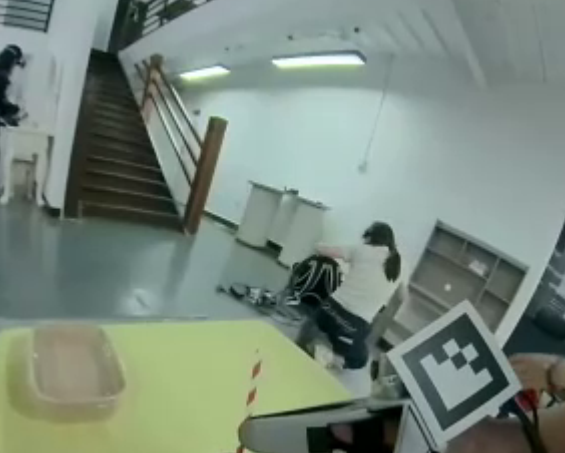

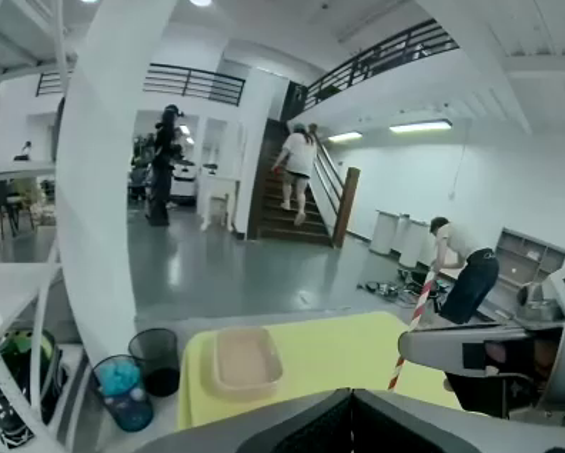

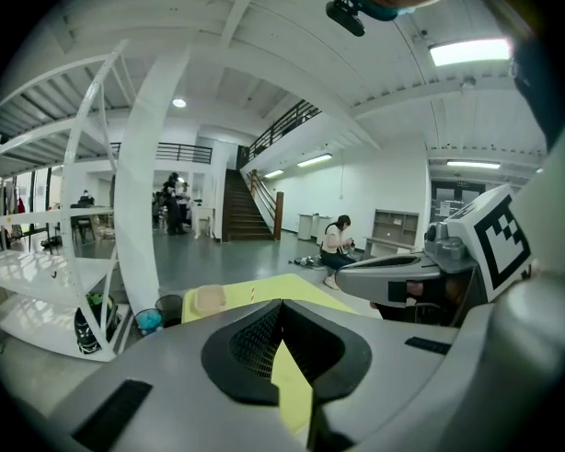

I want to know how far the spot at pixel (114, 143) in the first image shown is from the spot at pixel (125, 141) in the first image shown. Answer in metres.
The distance is about 0.20 m.
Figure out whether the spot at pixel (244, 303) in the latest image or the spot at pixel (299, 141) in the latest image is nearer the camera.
The spot at pixel (244, 303) in the latest image.
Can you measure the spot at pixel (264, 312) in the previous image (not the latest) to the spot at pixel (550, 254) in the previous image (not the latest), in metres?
They're about 3.08 m apart.
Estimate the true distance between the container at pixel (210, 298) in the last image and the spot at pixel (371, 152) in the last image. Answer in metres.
Just about 3.77 m.
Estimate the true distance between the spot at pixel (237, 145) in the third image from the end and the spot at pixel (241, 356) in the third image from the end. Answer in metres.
My estimate is 4.40 m.
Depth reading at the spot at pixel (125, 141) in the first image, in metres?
Close to 3.79 m.
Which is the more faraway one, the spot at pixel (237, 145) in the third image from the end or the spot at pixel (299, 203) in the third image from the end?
The more distant is the spot at pixel (237, 145) in the third image from the end.
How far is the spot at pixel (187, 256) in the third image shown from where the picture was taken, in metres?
About 1.93 m.
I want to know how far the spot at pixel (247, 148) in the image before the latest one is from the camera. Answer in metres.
About 3.15 m.
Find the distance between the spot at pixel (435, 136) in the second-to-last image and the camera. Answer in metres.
About 3.06 m from the camera.
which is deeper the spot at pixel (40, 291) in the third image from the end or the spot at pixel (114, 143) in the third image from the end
My answer is the spot at pixel (114, 143) in the third image from the end.
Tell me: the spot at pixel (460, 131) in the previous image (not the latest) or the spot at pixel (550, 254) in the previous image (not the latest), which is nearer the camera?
The spot at pixel (550, 254) in the previous image (not the latest) is closer.
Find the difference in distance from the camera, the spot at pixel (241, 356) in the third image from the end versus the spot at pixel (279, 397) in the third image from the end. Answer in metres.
That's about 0.07 m.
